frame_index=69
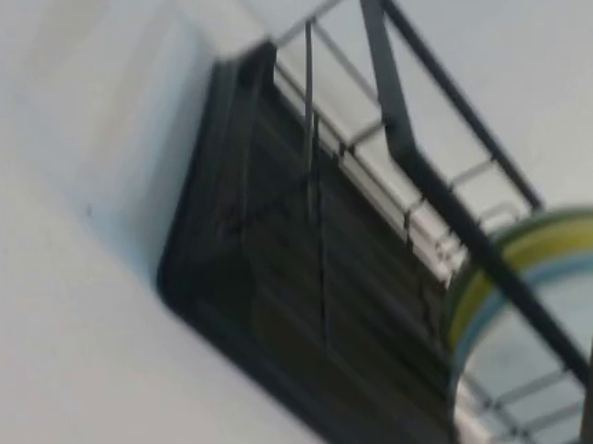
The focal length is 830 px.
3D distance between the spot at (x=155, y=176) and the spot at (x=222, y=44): 11in
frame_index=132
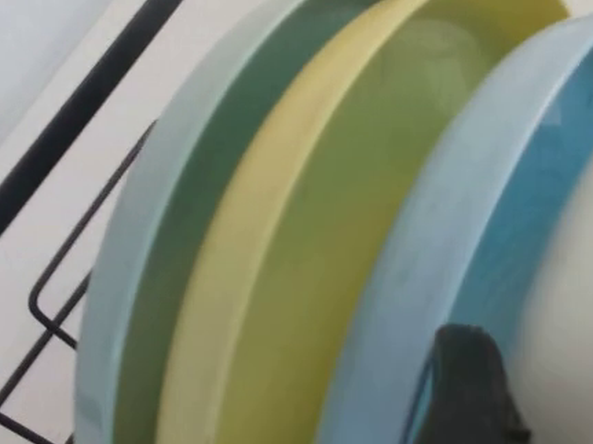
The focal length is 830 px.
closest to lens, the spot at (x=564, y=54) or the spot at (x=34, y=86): The spot at (x=564, y=54)
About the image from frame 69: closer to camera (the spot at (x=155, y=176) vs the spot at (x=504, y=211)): The spot at (x=155, y=176)
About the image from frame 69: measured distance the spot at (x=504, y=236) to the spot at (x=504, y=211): 15in
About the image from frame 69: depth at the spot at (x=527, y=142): 33in
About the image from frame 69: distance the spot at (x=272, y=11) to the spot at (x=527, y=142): 11in
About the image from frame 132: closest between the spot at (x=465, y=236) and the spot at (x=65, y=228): The spot at (x=465, y=236)
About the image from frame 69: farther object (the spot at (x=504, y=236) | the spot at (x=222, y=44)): The spot at (x=222, y=44)
